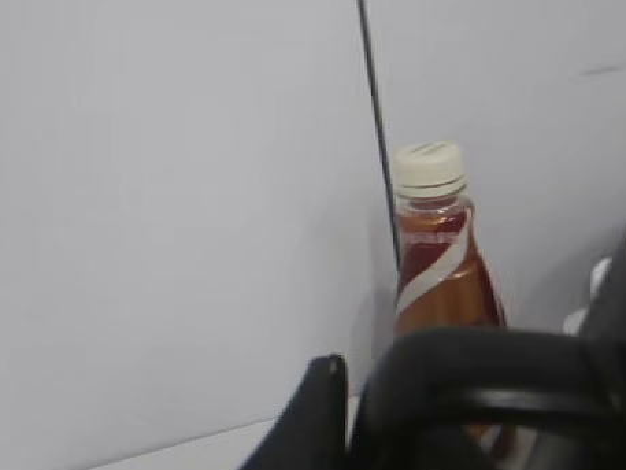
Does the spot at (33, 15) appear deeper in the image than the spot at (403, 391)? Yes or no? Yes
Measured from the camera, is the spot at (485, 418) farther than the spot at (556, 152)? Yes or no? No
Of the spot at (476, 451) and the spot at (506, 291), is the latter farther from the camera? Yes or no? Yes
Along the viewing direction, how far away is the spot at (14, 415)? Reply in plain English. It's 375 millimeters away.
